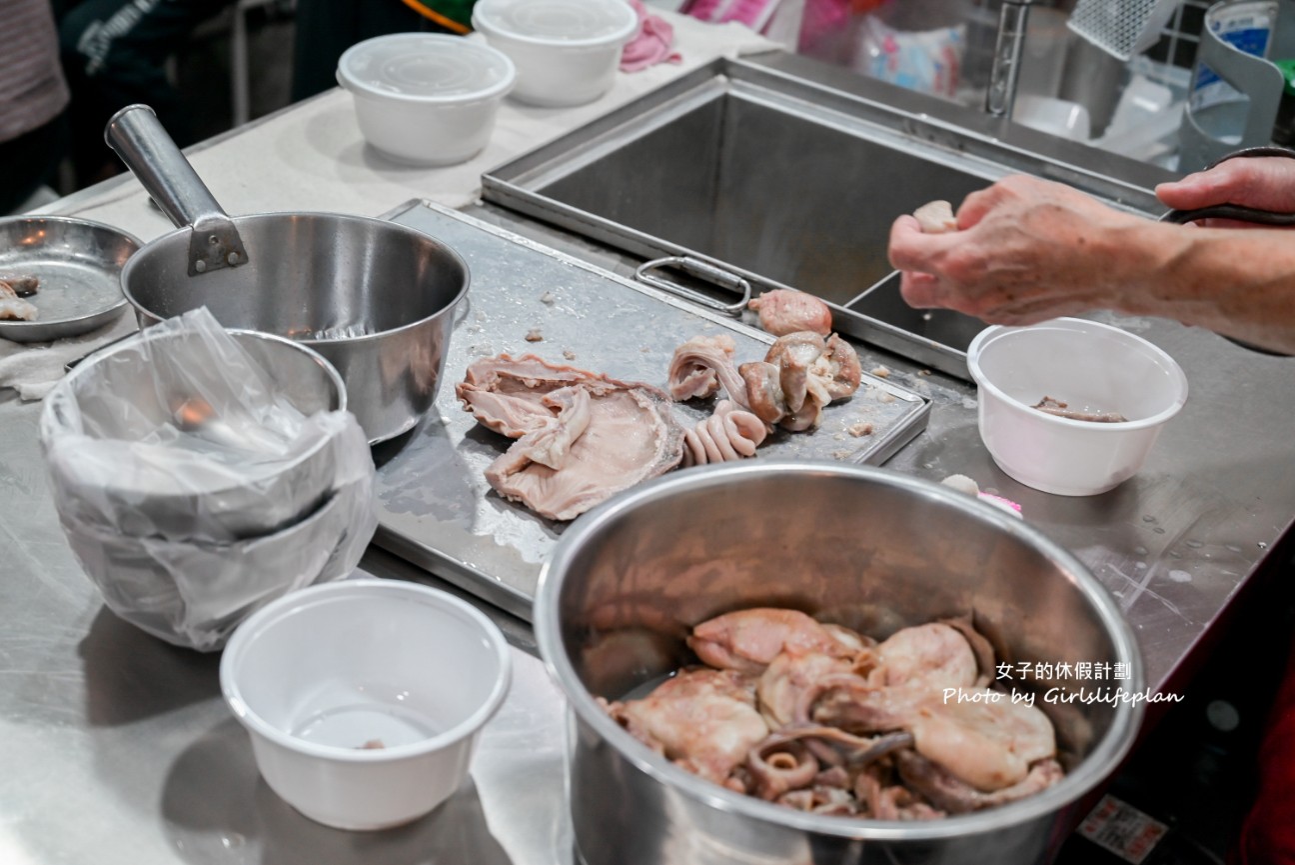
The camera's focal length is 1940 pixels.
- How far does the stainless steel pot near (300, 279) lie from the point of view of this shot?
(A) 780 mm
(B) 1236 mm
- B
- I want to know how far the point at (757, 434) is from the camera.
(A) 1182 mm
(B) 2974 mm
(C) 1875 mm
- A
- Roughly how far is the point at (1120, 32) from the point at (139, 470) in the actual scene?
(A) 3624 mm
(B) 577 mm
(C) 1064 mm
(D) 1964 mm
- C
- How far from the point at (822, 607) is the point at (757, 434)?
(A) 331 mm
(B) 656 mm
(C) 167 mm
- C
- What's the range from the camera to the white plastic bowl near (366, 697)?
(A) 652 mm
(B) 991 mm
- B
